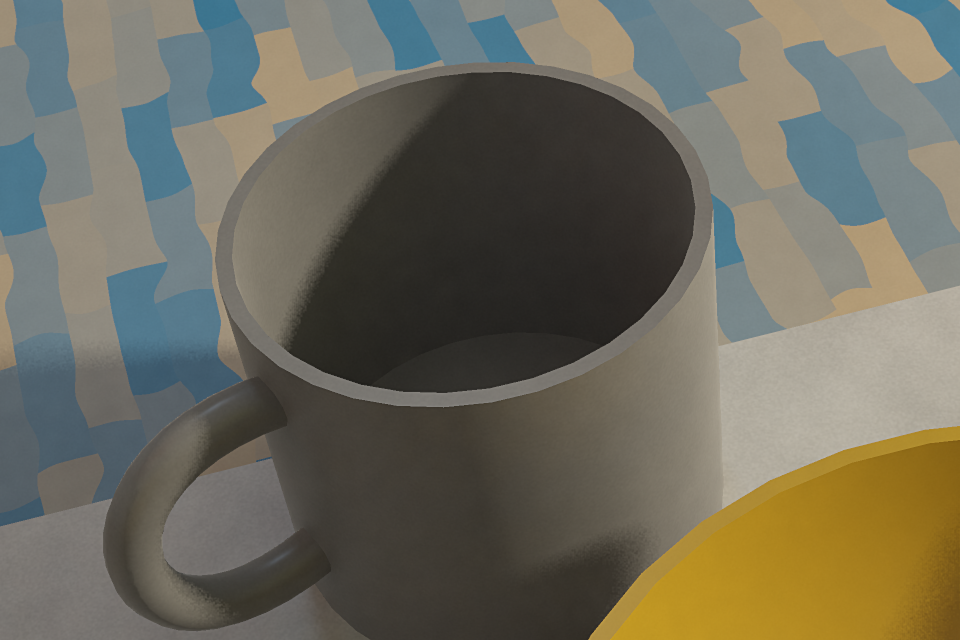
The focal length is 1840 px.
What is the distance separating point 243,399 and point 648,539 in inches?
3.07

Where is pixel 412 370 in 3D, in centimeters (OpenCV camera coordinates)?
(-1.4, 1.1, 39.4)

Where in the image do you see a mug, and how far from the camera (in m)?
(447,294), 0.387 m

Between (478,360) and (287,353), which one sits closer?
(287,353)

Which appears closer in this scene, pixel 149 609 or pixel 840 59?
pixel 149 609

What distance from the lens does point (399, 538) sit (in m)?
0.318

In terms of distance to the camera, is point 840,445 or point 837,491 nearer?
point 837,491

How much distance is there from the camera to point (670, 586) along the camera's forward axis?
0.293 m

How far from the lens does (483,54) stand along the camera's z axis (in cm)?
47.4

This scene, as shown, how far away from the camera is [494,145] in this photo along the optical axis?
359 millimetres

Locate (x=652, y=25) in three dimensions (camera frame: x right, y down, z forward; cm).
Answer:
(4.5, -7.6, 47.4)

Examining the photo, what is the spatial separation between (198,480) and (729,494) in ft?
0.362

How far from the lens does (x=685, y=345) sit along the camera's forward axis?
308 mm

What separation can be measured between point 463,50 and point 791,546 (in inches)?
8.21

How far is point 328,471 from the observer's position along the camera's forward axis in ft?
1.029

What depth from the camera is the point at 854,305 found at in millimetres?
397

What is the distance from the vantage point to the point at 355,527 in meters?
0.322

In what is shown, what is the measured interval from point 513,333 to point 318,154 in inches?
2.85
